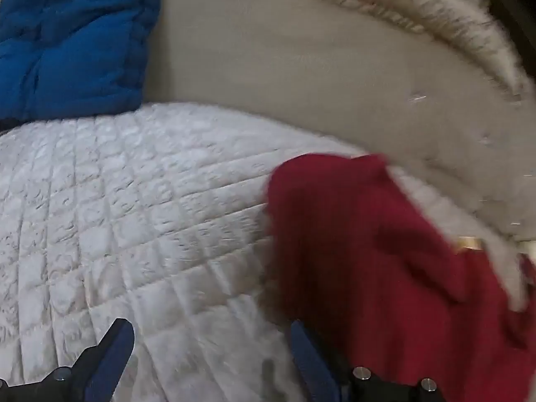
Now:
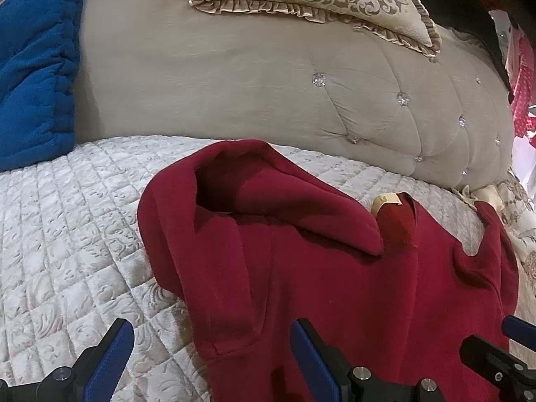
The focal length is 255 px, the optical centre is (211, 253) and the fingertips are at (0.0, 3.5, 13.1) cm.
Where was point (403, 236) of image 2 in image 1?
[479, 286]
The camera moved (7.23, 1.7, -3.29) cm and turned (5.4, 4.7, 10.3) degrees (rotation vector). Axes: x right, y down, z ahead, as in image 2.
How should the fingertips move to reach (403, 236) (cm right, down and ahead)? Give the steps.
Match in image 1: (479, 286)
Lens distortion: too large to triangulate
Depth by eye ≈ 19.7 cm
Right of the camera ≈ 18.7 cm
Down from the camera ≈ -1.7 cm
From the fingertips = (right, down, depth) - fingertips = (18.7, -1.7, 19.7) - (0.0, 3.5, 13.1) = (18.7, -5.2, 6.6) cm
If I closed now, would that point be between the fingertips? no
